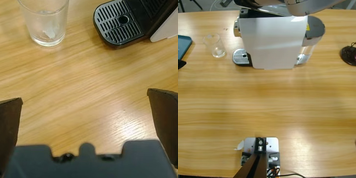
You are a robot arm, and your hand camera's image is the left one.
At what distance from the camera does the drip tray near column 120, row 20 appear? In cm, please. 31.5 centimeters from the camera.
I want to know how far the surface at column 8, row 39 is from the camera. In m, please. Approximately 0.292 meters.
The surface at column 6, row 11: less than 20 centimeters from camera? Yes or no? No
